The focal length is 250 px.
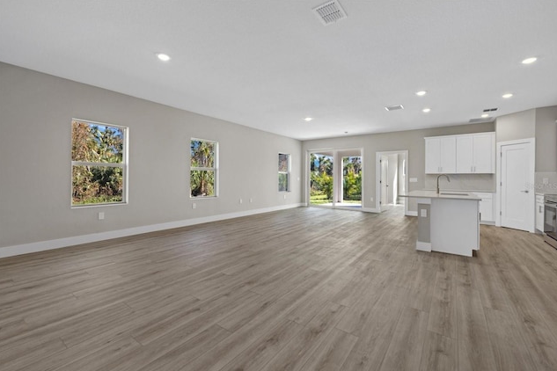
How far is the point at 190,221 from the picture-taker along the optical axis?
614 cm

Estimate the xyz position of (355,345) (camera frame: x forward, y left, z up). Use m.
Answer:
(1.71, -0.53, -1.10)

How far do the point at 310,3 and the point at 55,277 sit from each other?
13.2 ft

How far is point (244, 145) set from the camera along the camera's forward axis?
7656mm

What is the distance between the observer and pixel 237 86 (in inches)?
173

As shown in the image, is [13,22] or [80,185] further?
[80,185]

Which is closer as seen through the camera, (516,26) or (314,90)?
(516,26)

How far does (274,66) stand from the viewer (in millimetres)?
3602

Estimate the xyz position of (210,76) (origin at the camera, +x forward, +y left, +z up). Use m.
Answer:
(3.97, 1.08, 1.75)

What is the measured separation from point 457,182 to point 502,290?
219 inches

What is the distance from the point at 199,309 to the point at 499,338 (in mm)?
2315

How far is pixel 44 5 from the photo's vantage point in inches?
93.4

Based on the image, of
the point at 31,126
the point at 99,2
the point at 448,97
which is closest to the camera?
the point at 99,2

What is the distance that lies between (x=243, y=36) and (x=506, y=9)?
2.59m

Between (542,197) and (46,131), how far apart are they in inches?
361

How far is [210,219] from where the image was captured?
6633mm

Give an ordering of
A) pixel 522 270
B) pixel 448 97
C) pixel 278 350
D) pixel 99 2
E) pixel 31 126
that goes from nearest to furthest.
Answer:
pixel 278 350 < pixel 99 2 < pixel 522 270 < pixel 31 126 < pixel 448 97

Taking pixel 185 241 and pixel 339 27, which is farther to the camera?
pixel 185 241

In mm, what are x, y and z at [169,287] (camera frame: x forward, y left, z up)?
(2607, 1148, -1076)

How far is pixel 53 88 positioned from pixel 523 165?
943cm

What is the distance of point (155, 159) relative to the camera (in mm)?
5399

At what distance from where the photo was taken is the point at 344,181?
36.0 ft

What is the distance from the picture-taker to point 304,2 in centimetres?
229
